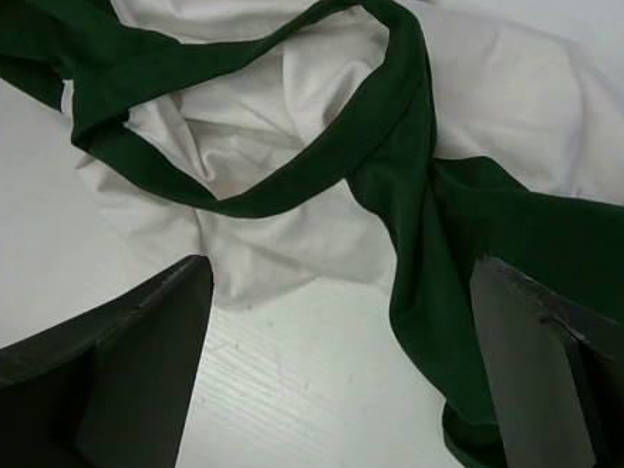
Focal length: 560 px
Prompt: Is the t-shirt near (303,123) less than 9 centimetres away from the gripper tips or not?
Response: no

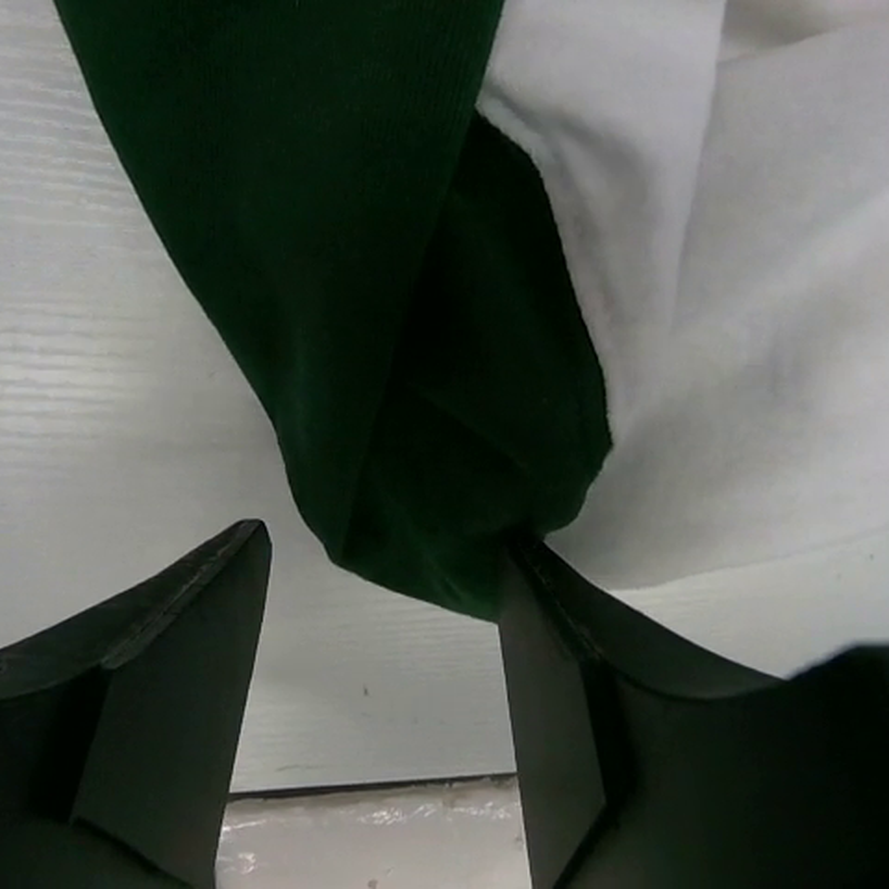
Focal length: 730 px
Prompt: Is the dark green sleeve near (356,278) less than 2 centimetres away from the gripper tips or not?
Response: no

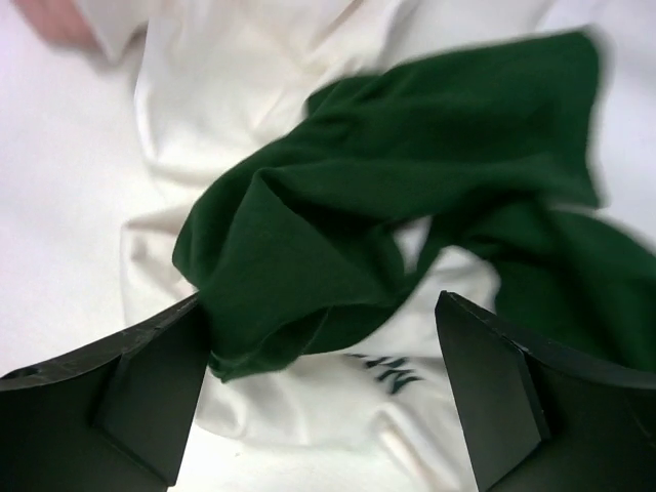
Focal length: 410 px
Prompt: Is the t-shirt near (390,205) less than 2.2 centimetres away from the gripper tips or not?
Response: no

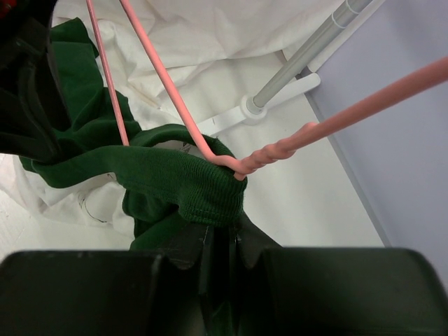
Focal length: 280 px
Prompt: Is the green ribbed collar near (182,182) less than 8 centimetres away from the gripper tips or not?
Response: yes

